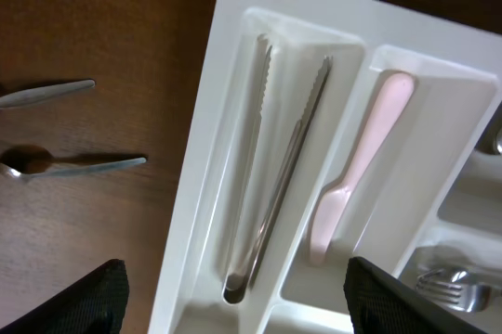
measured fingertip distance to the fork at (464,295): 27.1 cm.
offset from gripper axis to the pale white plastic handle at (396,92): Right by 11.7 cm, up by 2.5 cm.
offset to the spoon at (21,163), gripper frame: Left by 19.3 cm, down by 4.1 cm, forward by 16.9 cm.
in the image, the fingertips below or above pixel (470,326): Above.
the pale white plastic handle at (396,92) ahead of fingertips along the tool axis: 15.3 cm.
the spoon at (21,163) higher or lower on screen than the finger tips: Higher.
